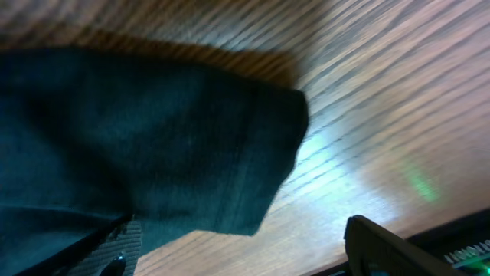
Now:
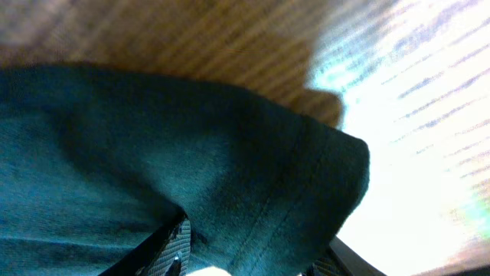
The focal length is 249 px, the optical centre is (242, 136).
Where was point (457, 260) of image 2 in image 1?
[405, 225]
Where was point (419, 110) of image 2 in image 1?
[348, 96]
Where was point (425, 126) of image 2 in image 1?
[355, 108]
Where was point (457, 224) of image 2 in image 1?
[397, 191]
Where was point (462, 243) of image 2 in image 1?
[404, 209]
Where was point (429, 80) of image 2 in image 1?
[351, 74]
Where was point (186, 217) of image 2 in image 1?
on the gripper
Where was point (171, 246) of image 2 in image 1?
on the gripper
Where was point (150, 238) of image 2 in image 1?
on the gripper
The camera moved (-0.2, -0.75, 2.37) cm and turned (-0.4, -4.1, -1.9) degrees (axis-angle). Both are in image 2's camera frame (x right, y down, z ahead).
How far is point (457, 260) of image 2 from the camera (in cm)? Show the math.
Same point in image 1: (405, 225)
Lens distortion: small
With the camera's turn undone = (405, 225) rotated by (0.4, 4.1, 1.9) degrees = (428, 233)
Disparity in x = 428 - 457 = -29 px
Pixels from centre = 428 - 242 = 186 px
Depth = (focal length × move right - pixels from centre × move ahead) / disparity = (249 × (-0.2) - 186 × 2.37) / (-29) = (-49.8 - 440.82) / (-29) = -490.62 / (-29) = 16.9 cm
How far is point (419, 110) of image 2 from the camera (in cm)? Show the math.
Same point in image 1: (348, 96)
Lens distortion: small
With the camera's turn undone = (348, 96) rotated by (0.4, 4.1, 1.9) degrees = (371, 97)
Disparity in x = 371 - 419 = -48 px
Pixels from centre = 371 - 242 = 129 px
Depth = (focal length × move right - pixels from centre × move ahead) / disparity = (249 × (-0.2) - 129 × 2.37) / (-48) = (-49.8 - 305.73) / (-48) = -355.53 / (-48) = 7.4 cm
